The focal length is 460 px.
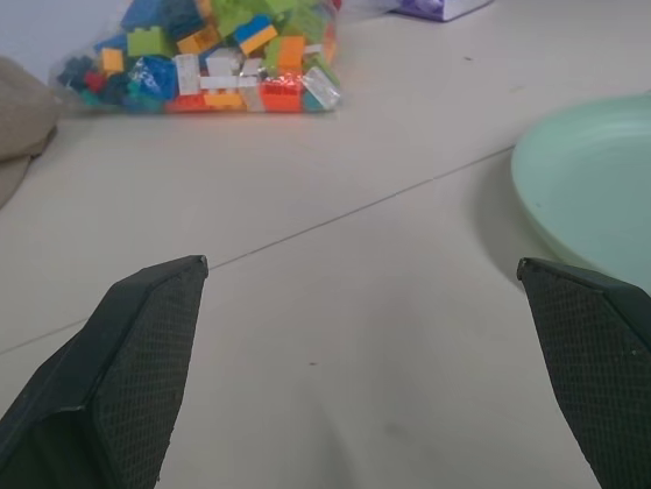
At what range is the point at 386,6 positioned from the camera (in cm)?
53.9

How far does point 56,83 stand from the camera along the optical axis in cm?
44.1

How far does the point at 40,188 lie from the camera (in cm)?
33.7

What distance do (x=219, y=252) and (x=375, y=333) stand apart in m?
0.10

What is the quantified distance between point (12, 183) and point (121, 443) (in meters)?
0.37

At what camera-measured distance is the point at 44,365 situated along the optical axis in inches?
2.47

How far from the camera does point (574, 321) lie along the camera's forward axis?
0.271 feet

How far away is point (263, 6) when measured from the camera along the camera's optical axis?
1.210 feet

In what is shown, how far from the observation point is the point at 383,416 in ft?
0.54

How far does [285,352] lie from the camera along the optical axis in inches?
7.52

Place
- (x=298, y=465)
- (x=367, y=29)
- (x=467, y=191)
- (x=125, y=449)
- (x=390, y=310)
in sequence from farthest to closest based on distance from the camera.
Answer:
(x=367, y=29) → (x=467, y=191) → (x=390, y=310) → (x=298, y=465) → (x=125, y=449)

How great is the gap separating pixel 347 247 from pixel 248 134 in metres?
0.17

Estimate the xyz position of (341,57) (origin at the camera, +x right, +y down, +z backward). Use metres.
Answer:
(0.016, -0.189, -0.460)

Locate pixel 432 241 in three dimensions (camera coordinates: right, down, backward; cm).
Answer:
(5.5, -0.2, -23.5)

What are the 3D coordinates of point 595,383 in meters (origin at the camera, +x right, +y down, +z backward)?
(0.045, 0.023, -0.076)

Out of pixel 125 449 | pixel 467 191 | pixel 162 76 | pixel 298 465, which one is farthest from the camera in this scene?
pixel 162 76

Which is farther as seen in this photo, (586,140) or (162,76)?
(162,76)

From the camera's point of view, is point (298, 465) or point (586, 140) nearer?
point (298, 465)

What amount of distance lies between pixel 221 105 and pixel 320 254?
0.21 meters

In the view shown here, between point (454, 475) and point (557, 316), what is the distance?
79 mm

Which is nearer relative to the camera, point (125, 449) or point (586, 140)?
point (125, 449)

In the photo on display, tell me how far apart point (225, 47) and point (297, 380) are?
313 millimetres

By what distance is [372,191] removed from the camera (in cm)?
27.5
